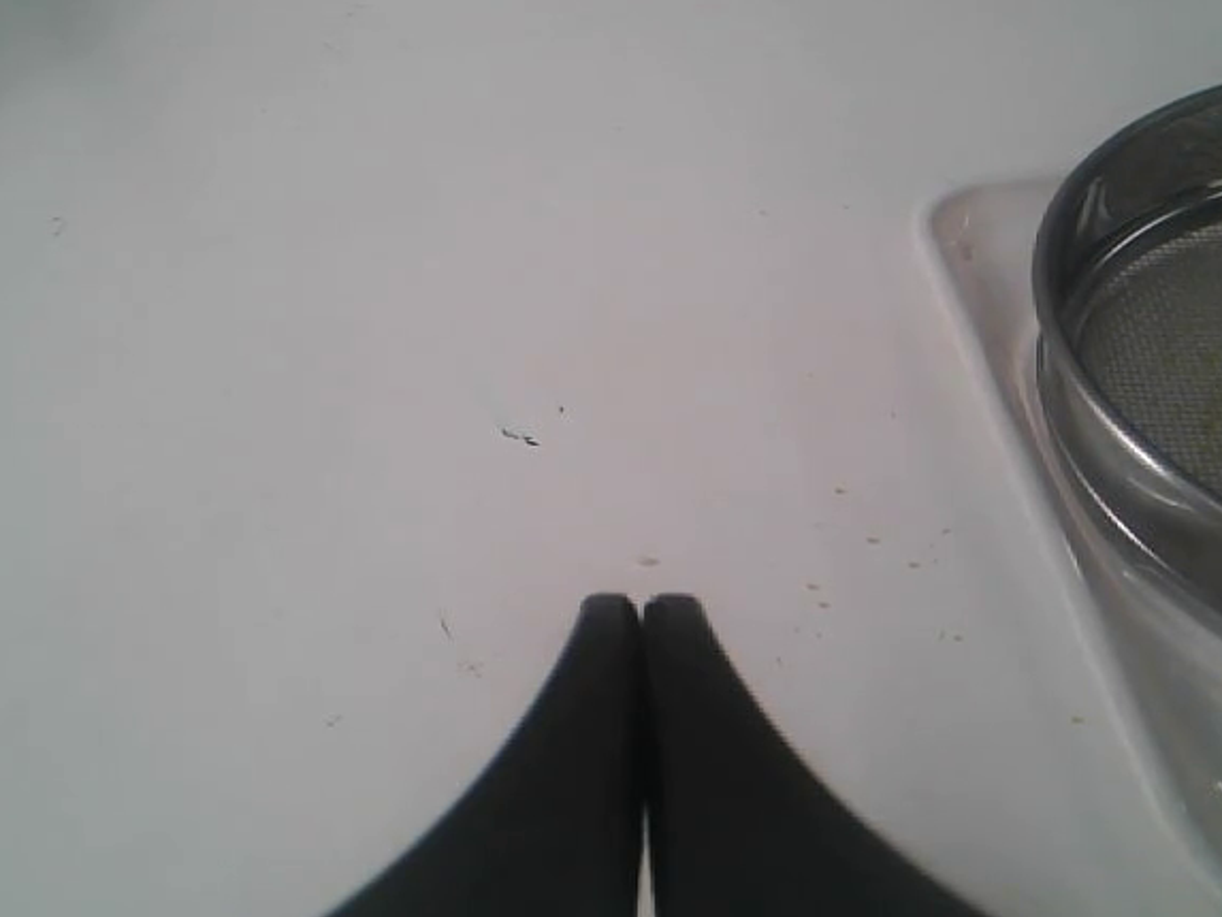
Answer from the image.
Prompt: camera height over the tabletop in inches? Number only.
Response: 8.8

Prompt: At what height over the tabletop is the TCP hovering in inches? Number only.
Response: 4.7

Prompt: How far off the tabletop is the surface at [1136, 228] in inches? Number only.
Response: 0.7

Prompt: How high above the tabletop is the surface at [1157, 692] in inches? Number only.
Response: 0.0

